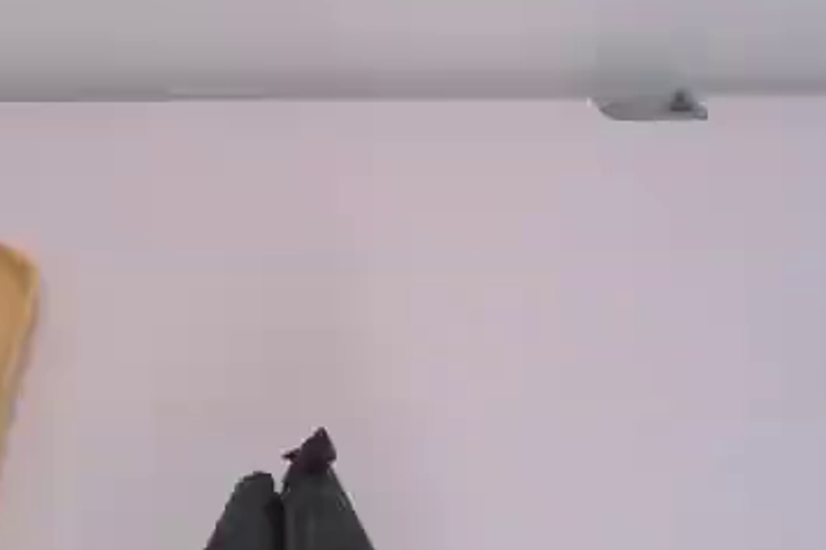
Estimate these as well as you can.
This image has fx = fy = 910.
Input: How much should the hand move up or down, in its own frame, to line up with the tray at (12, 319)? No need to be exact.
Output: Down 15cm
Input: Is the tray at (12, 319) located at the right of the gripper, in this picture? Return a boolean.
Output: False
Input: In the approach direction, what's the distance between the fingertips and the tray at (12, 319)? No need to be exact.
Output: 26cm
